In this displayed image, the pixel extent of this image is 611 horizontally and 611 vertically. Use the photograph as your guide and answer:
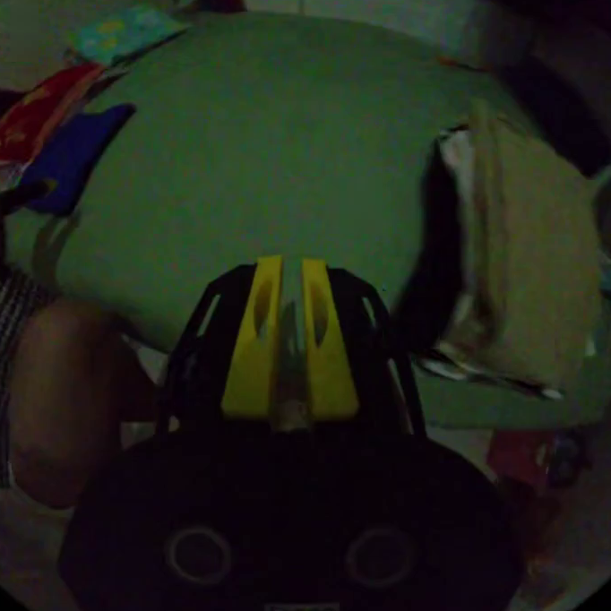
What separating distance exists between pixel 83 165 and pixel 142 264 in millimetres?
435

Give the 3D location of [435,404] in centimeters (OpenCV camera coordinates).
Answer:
(18.2, 14.3, 31.6)

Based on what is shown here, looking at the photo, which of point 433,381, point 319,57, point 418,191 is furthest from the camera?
point 319,57

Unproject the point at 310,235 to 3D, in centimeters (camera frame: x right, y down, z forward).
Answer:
(0.9, -11.8, 41.0)

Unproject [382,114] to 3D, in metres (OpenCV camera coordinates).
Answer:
(0.212, -0.494, 0.521)

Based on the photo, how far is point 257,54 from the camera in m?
0.640

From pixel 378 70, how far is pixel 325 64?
0.630 feet

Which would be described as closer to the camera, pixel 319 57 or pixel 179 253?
pixel 179 253

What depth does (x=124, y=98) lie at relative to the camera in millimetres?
566

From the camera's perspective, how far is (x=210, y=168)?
454 millimetres

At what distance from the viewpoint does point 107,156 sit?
46.8cm

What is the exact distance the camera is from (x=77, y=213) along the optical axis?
41.9cm

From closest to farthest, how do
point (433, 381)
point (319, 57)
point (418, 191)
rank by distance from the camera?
point (433, 381) → point (418, 191) → point (319, 57)

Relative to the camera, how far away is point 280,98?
0.532 m

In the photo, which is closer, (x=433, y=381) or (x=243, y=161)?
(x=433, y=381)

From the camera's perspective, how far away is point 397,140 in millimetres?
490

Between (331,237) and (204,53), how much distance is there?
1.082 metres

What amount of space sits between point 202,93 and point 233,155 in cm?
36.1

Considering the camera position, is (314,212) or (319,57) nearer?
(314,212)

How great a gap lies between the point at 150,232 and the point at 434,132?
28.61 inches

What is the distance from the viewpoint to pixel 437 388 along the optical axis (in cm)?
32.0

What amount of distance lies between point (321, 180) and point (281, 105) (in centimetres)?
30.2

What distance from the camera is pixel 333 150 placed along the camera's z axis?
472 mm
